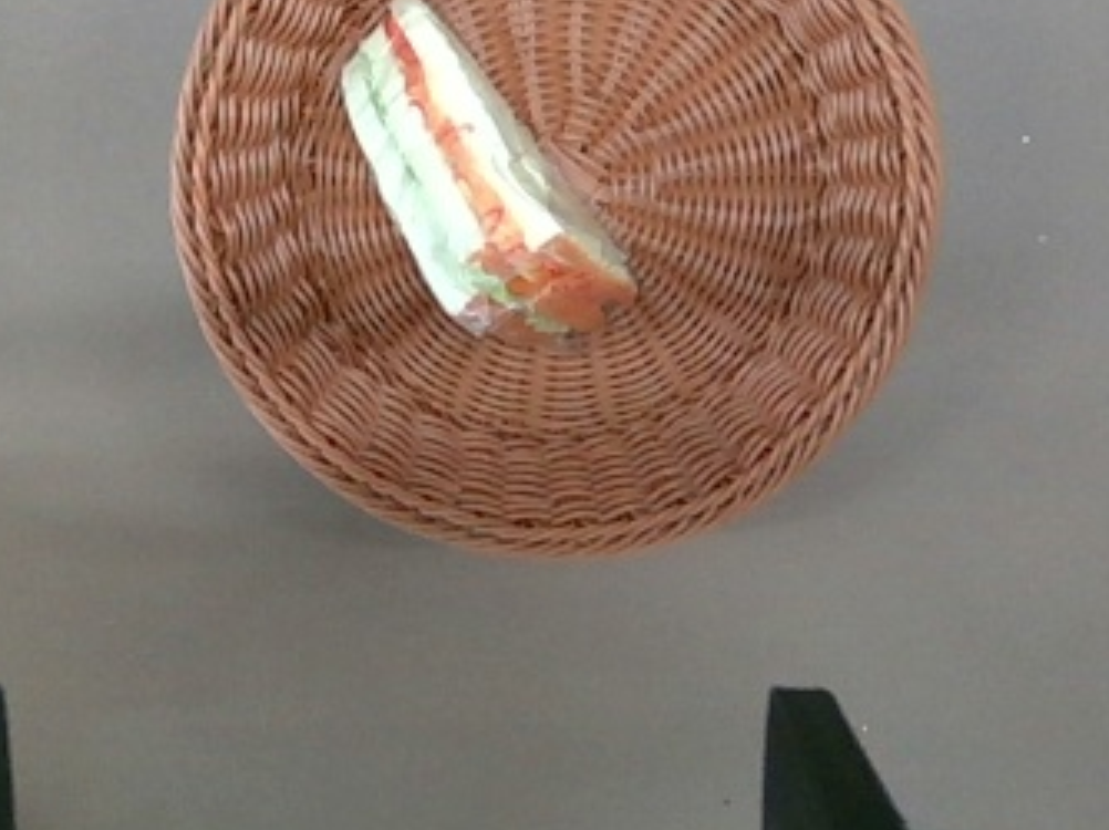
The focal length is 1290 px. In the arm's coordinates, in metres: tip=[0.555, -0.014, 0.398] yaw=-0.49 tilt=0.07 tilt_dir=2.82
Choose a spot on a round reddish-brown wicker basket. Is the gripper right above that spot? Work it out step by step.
Round reddish-brown wicker basket: at (695, 38)
Going straight down, the gripper lands at: (505, 312)
Offset right in the image ≈ 0.072 m
Offset up in the image ≈ 0.090 m
Image right, in the arm's axes = (cos(yaw), sin(yaw)) = (cos(-0.49), sin(-0.49)) = (0.882, -0.471)
Image up, in the arm's axes = (-sin(yaw), cos(yaw)) = (0.471, 0.882)
Move = offset right · image right + offset up · image up = 0.072 · (0.882, -0.471) + 0.090 · (0.471, 0.882) = (0.106, 0.045) m
New position = tip + move = (0.555, -0.014) + (0.106, 0.045) = (0.661, 0.031) m
Distance to move = √(0.106² + 0.045²) = 0.115 m
Lined up (within 0.02 m)? 0.115 ≥ 0.02, so no
